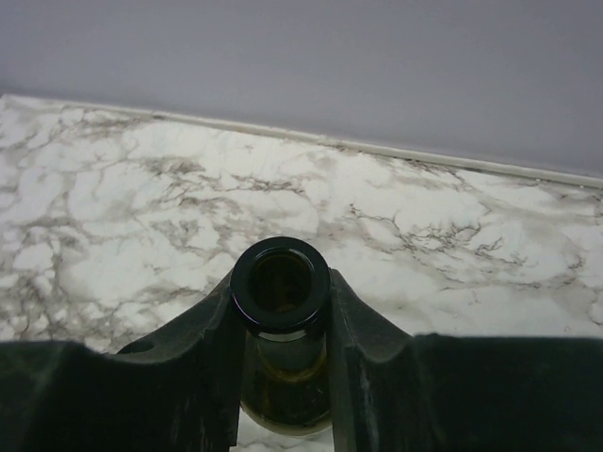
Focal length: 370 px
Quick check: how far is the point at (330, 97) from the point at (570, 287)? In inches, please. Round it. 13in
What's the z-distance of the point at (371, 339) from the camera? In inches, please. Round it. 3in
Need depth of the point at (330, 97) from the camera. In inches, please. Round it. 18in
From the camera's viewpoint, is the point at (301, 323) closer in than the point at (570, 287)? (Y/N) Y
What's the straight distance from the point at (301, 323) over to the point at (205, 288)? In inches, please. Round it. 14in
